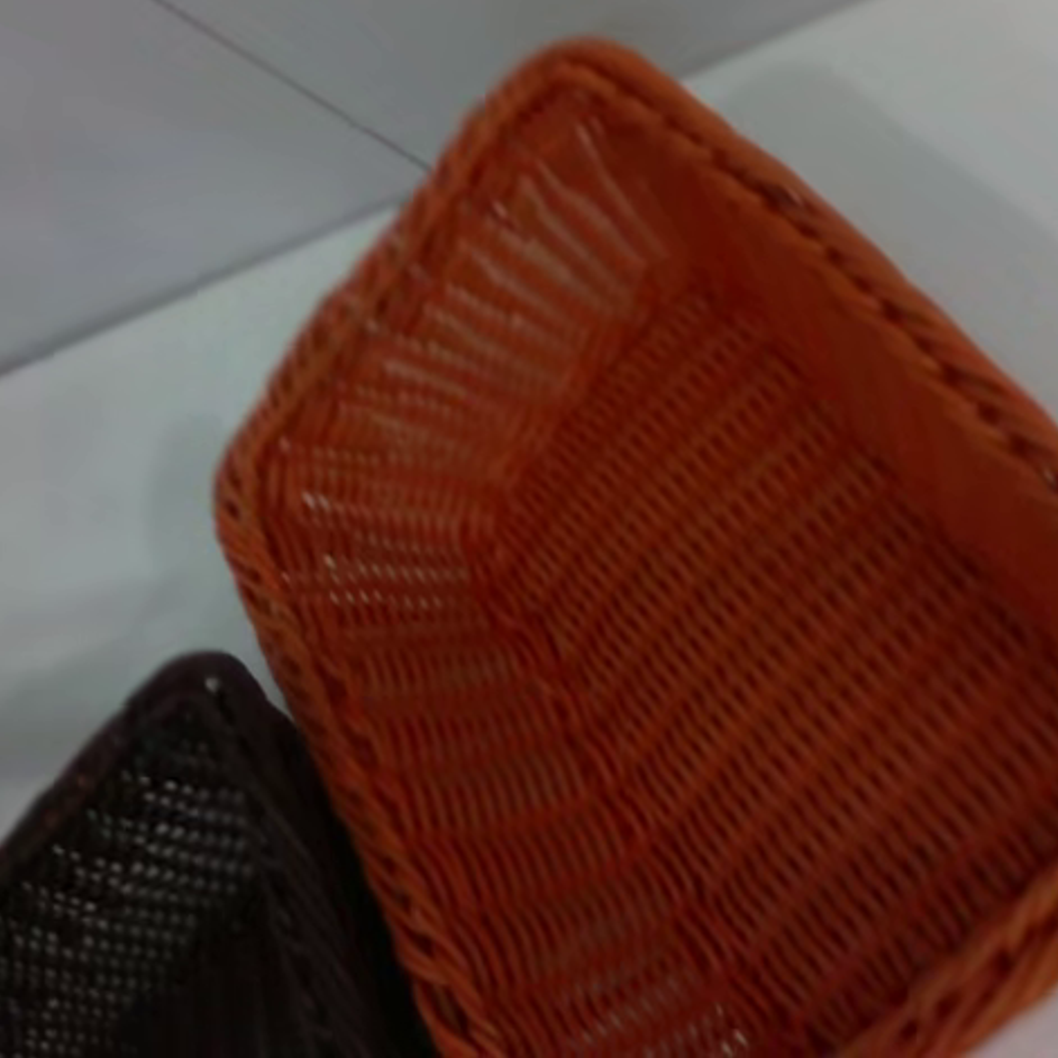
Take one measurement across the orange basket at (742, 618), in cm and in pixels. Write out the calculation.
Real span ≈ 20.7 cm
Edges: (392, 932), (976, 348)
Span in pixels = √((976 - 392)² + (932 - 348)²) = 826 px
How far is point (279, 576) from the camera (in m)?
0.422
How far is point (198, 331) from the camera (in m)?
0.601
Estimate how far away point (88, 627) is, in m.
0.587
